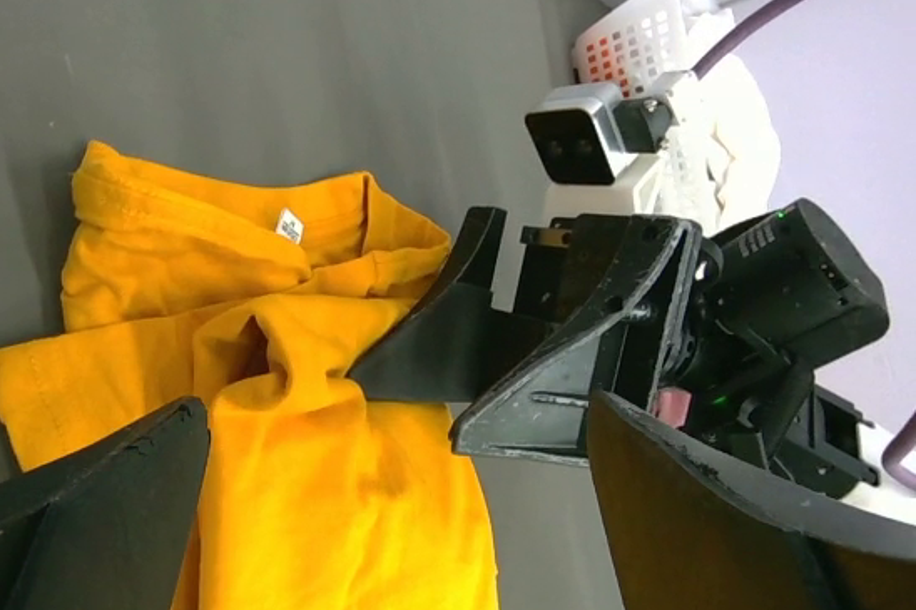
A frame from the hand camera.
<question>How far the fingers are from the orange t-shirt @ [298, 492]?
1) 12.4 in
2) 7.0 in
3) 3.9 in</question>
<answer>3) 3.9 in</answer>
